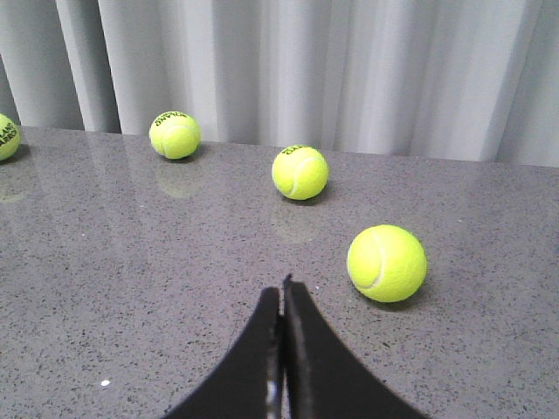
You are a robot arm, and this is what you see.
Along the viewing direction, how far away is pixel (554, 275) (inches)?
16

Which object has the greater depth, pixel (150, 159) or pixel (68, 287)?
pixel (150, 159)

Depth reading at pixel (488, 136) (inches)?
24

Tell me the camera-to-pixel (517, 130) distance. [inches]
25

